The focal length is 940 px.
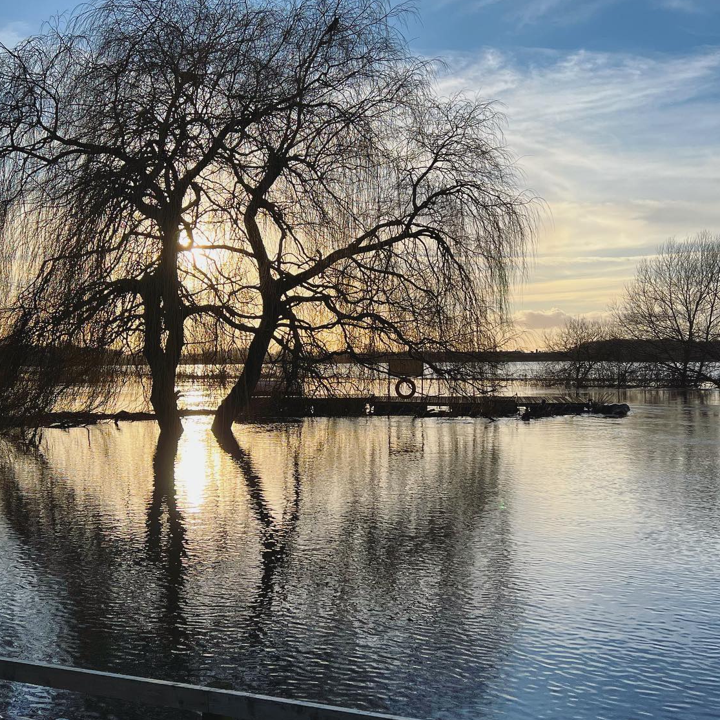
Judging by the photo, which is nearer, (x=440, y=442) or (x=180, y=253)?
(x=180, y=253)

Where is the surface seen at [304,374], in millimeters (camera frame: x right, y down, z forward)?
(-1115, 299, 18751)

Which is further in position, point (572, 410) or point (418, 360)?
point (572, 410)

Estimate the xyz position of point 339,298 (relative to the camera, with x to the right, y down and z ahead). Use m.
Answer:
(-0.39, -1.16, 17.55)

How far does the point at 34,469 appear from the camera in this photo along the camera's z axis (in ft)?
58.2

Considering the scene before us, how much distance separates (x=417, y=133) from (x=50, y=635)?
12978 mm

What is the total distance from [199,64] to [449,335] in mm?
6592

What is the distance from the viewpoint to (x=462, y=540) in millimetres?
10279

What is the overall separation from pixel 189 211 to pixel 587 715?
12.3 m

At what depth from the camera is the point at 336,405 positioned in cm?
2599

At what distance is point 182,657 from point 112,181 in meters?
8.48

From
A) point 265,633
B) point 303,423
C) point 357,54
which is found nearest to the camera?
point 265,633

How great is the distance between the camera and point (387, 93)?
55.9 feet

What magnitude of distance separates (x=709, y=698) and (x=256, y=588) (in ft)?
13.1

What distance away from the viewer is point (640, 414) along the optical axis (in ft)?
106

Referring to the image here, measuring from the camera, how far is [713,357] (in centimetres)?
5690

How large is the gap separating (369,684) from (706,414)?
90.5 ft

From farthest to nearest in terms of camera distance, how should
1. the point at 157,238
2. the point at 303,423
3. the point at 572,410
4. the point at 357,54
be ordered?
the point at 572,410, the point at 303,423, the point at 357,54, the point at 157,238

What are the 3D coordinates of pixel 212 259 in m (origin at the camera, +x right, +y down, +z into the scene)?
(-2.53, -1.72, 15.99)

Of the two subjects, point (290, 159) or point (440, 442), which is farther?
point (440, 442)

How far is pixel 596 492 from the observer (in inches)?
543

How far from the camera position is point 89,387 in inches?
582

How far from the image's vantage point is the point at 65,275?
1304 centimetres
